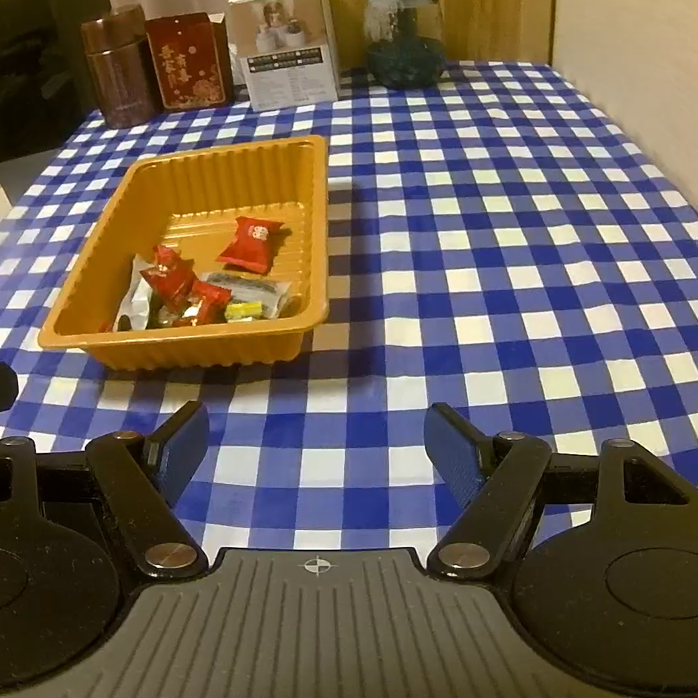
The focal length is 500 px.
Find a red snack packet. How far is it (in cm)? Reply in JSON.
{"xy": [249, 250], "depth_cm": 44.7}
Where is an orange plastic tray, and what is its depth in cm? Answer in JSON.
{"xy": [186, 202], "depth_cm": 52.7}
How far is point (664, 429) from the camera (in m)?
0.271
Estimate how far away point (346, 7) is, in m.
0.732
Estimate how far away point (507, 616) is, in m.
0.045
